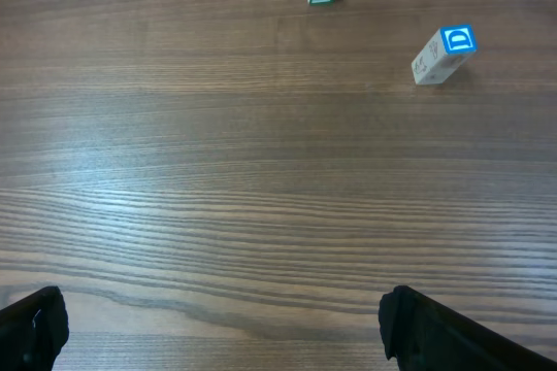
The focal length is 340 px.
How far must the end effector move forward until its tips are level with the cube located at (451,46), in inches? 11in
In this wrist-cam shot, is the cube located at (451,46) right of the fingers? Yes
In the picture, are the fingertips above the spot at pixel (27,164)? No
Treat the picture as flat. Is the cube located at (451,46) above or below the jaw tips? Above
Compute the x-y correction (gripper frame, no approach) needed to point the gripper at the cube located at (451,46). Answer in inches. Right by 8in; up by 2in
